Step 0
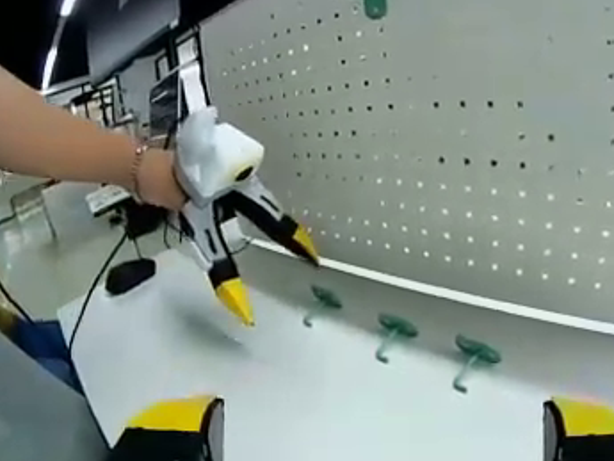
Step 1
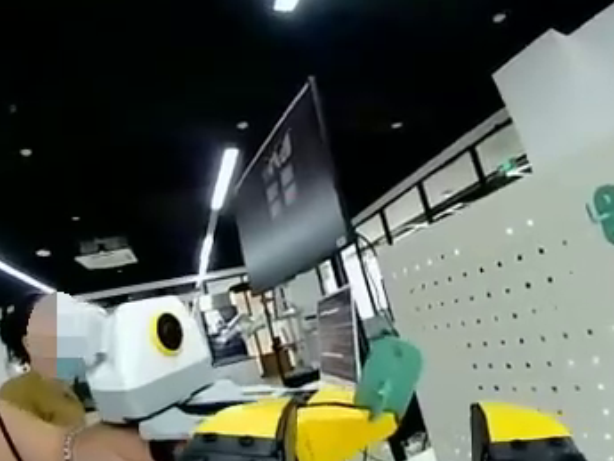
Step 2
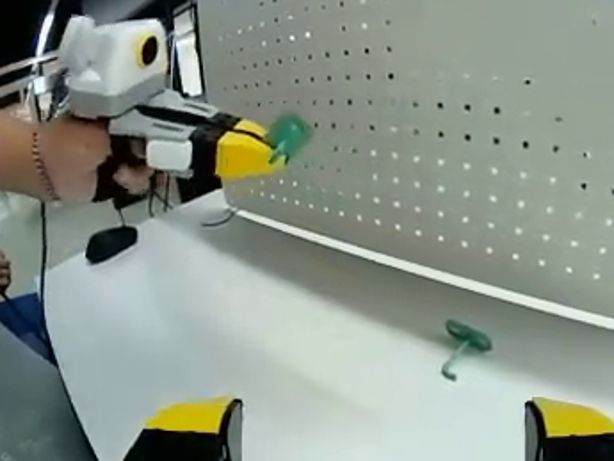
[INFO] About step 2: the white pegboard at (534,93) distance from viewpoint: 234 millimetres.
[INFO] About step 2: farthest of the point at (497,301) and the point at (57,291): The point at (57,291).
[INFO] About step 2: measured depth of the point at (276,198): 527 millimetres.
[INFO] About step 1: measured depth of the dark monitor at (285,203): 880 millimetres.
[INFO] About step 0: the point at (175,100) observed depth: 860 millimetres.
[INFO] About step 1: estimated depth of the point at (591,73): 2008 millimetres.
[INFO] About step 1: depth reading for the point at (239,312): 4971 millimetres.
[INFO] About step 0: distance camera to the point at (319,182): 462 millimetres.
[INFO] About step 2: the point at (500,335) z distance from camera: 281 millimetres.
